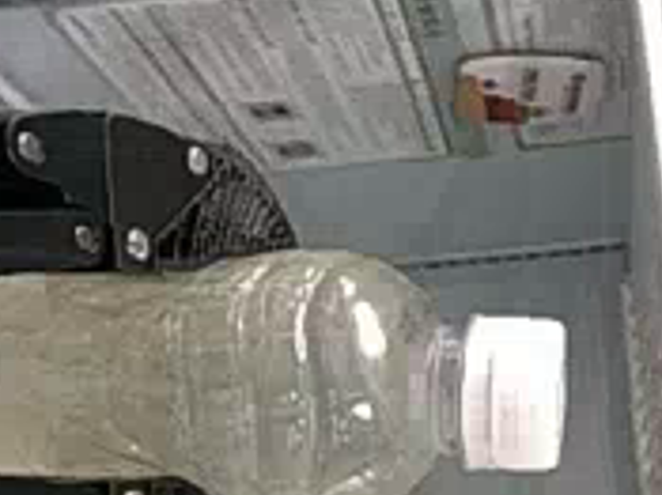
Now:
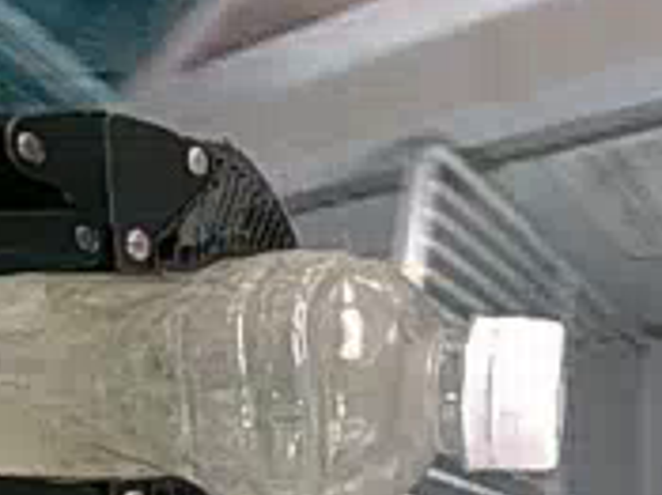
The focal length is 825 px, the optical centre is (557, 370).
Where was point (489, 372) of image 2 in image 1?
moved
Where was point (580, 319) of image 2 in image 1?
hidden
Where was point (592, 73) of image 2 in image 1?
out of view
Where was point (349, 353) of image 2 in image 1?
moved
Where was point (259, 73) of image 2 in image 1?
out of view
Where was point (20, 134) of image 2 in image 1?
on the gripper
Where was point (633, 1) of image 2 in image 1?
out of view
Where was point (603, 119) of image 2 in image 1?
out of view
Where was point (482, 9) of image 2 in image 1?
out of view
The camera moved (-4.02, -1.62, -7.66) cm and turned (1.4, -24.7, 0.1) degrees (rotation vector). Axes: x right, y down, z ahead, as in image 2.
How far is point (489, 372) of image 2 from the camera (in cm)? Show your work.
Same point in image 1: it moved, so can't triangulate
Depth ≈ 14.6 cm
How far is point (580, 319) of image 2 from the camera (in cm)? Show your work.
Same point in image 1: hidden, so can't triangulate
Depth ≈ 59.2 cm
